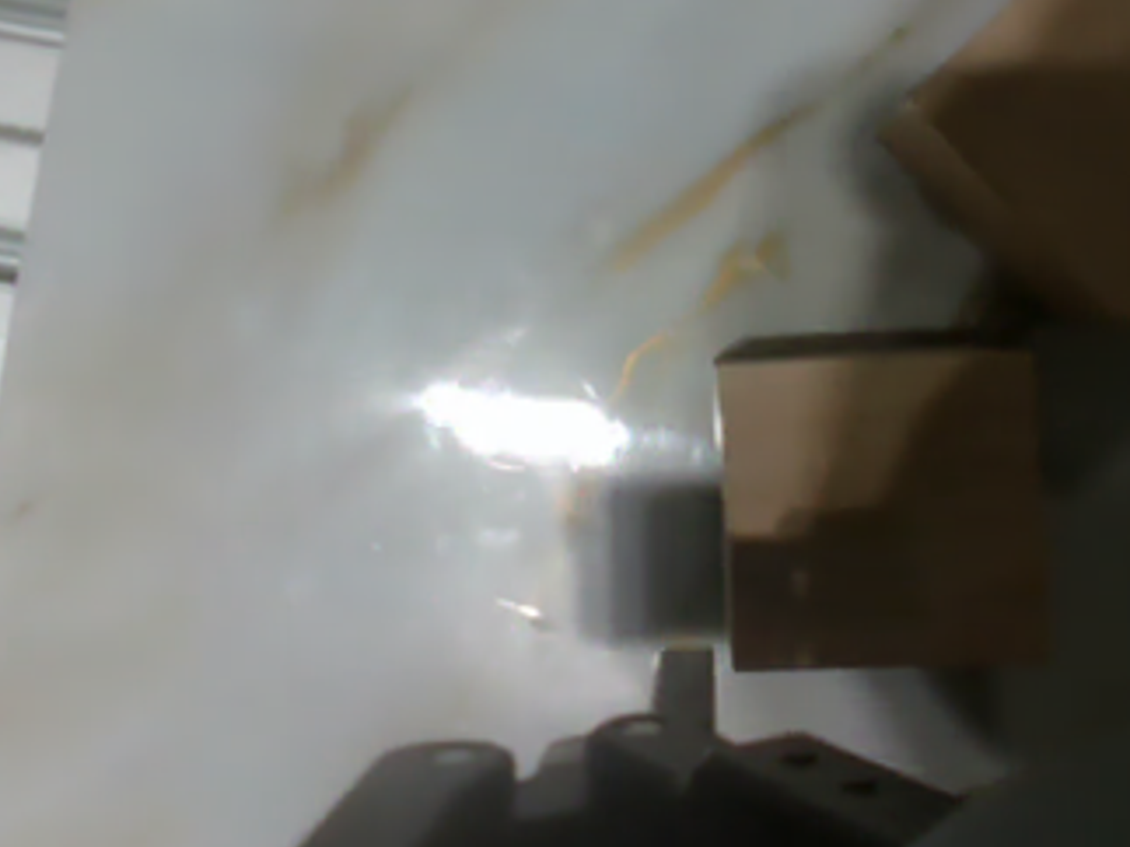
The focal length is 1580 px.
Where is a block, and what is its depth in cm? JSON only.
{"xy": [883, 505], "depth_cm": 24.9}
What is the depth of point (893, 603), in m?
0.249
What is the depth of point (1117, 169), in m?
0.248
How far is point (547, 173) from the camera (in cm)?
29.6
